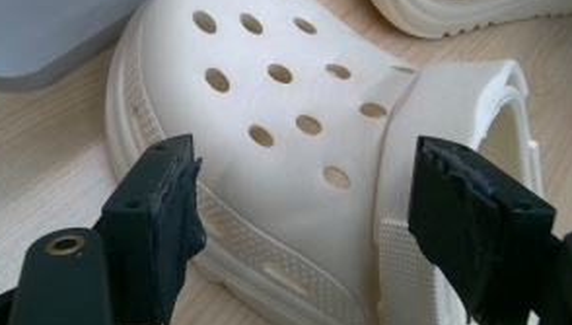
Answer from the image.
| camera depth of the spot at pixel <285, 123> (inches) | 6 |
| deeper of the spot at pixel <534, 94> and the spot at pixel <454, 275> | spot at pixel <534, 94> |
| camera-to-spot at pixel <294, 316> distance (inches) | 6 |
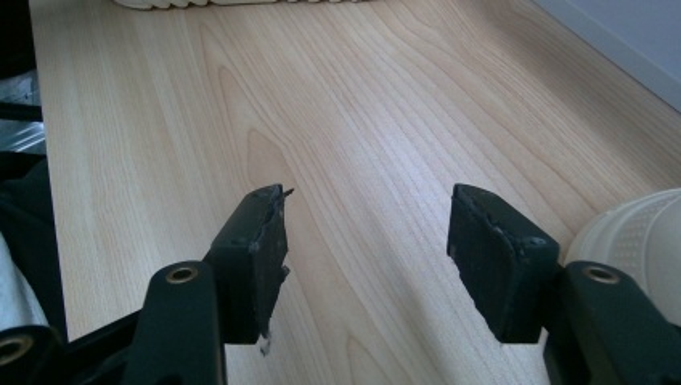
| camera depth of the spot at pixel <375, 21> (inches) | 9 |
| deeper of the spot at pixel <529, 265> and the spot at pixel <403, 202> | spot at pixel <403, 202> |
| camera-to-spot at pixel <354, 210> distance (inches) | 7 |
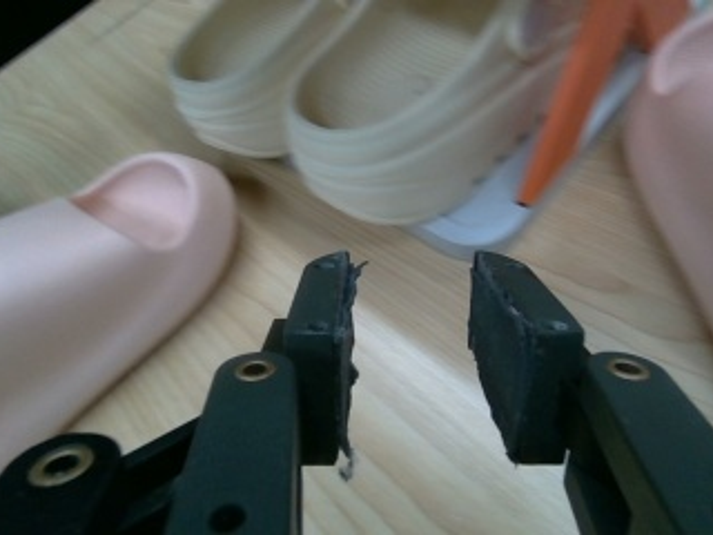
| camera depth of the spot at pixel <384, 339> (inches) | 8 |
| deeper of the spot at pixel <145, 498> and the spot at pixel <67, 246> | spot at pixel <67, 246> |
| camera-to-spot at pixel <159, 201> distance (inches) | 10 |
